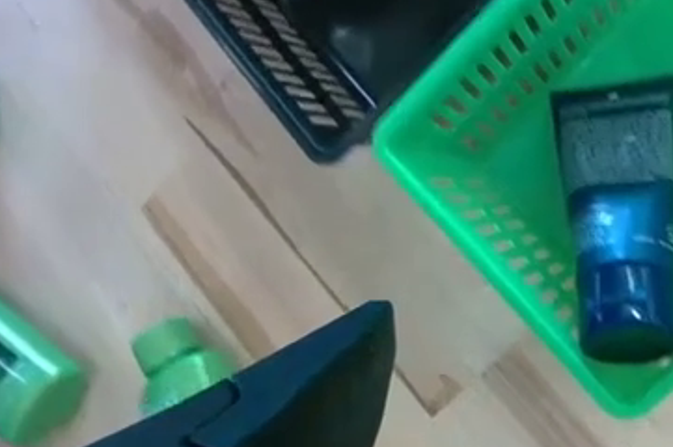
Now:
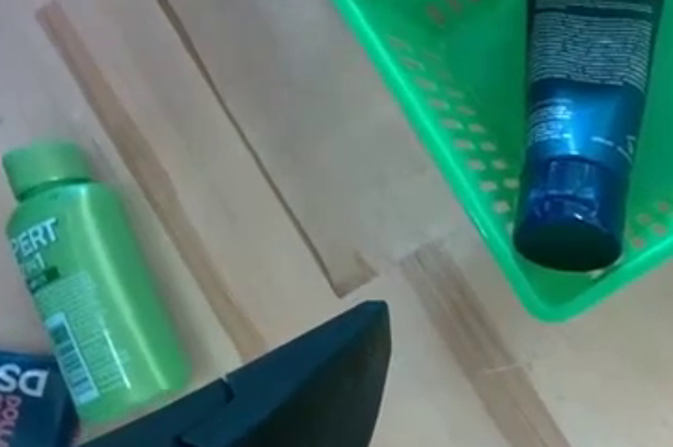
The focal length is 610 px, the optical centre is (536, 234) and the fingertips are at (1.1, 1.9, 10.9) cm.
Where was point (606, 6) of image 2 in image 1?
[625, 103]
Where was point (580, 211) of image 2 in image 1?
[636, 311]
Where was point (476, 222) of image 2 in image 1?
[540, 334]
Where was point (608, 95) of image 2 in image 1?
[641, 193]
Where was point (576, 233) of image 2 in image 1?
[637, 332]
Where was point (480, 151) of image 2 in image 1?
[534, 263]
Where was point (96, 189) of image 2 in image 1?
[207, 355]
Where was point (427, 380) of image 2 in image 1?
out of view
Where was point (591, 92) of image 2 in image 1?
[625, 192]
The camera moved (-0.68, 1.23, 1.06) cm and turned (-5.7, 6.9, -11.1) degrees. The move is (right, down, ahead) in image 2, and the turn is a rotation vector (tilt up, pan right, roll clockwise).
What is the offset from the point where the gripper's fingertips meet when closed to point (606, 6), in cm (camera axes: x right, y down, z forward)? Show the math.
Same point in image 1: (625, 103)
Lens distortion: small
Corrected for the turn = (625, 103) rotated by (5.7, -6.9, 11.1) degrees = (582, 53)
Shift in y = 53 − 6 = 47 px
Pixels from centre = 53 − 234 = -181 px
Depth = (focal length × move down − pixels from centre × move ahead) / shift = (610 × 1.23 − (-181) × 1.06) / 47 = (750.3 − (-191.86)) / 47 = 942.16 / 47 = 20.0 cm
Right of the camera = (x − centre x) × depth / focal length = (606 − 536) × 20.0 / 610 = 2.3 cm
Down from the camera = (y − centre y) × depth / focal length = (6 − 234) × 20.0 / 610 = -7.5 cm
Offset = (right, down, depth) − fingertips = (2.3, -7.5, 20.0) − (1.1, 1.9, 10.9) = (1.2, -9.4, 9.1) cm
If I closed now, would that point be between the fingertips? no
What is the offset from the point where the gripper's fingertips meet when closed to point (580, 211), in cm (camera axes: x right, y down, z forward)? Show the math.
Same point in image 1: (636, 311)
Lens distortion: small
Corrected for the turn = (636, 311) rotated by (5.7, -6.9, 11.1) degrees = (551, 260)
Shift in y = 260 − 211 = 49 px
Pixels from centre = 260 − 234 = 26 px
Depth = (focal length × move down − pixels from centre × move ahead) / shift = (610 × 1.23 − 26 × 1.06) / 49 = (750.3 − 27.56) / 49 = 722.74 / 49 = 14.7 cm
Right of the camera = (x − centre x) × depth / focal length = (580 − 536) × 14.7 / 610 = 1.1 cm
Down from the camera = (y − centre y) × depth / focal length = (211 − 234) × 14.7 / 610 = -0.6 cm
Offset = (right, down, depth) − fingertips = (1.1, -0.6, 14.7) − (1.1, 1.9, 10.9) = (0.0, -2.5, 3.8) cm
If I closed now, would that point be between the fingertips? no
